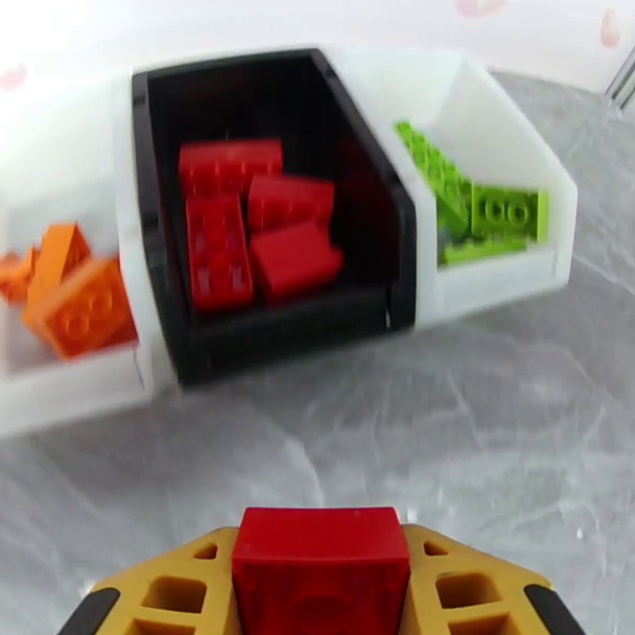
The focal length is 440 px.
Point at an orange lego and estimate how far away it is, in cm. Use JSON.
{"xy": [10, 272], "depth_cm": 19.7}
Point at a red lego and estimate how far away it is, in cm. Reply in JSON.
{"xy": [314, 571], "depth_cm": 6.0}
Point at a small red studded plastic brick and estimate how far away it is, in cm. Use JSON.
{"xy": [283, 200], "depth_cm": 23.3}
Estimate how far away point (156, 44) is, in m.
0.312
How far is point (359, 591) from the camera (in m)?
0.061
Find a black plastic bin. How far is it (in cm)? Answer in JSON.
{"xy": [288, 95], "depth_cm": 25.2}
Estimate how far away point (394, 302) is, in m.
0.210
